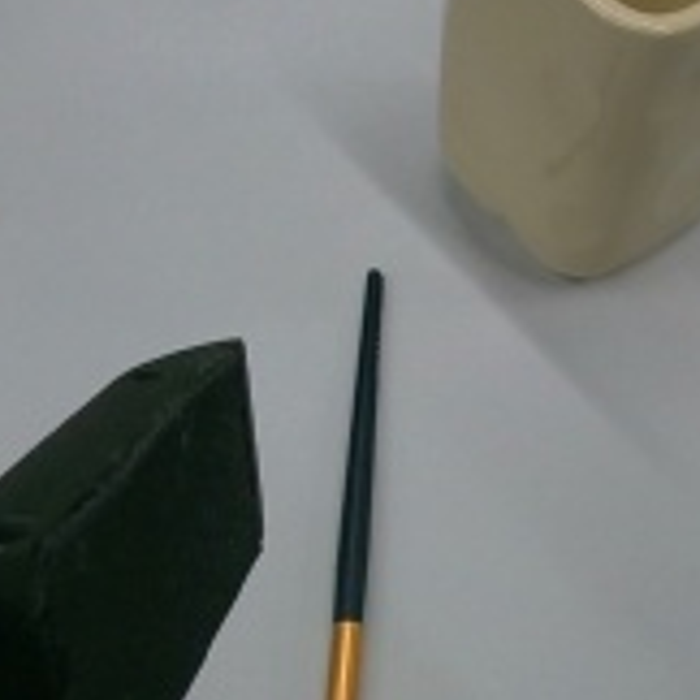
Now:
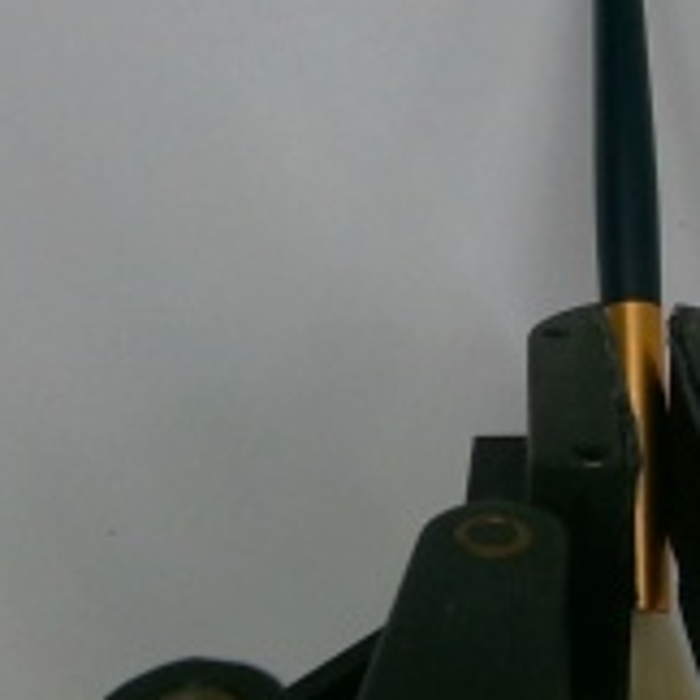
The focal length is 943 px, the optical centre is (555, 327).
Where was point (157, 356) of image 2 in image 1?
hidden
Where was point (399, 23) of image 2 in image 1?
hidden
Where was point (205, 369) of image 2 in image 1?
hidden
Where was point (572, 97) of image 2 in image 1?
[285, 464]
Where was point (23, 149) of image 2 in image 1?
out of view
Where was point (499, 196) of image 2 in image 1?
hidden
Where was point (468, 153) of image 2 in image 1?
hidden
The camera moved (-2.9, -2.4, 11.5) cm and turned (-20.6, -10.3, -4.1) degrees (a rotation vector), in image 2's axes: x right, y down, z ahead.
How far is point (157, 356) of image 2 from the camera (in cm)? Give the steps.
Match in image 1: hidden, so can't triangulate
Estimated depth ≈ 13.9 cm
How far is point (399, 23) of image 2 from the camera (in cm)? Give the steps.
Match in image 1: hidden, so can't triangulate
Estimated depth ≈ 15.0 cm
